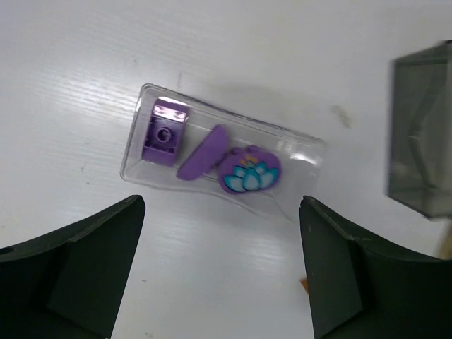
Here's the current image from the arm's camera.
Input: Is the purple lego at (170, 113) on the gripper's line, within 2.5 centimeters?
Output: No.
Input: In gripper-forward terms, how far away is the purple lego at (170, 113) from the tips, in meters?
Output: 0.126 meters.
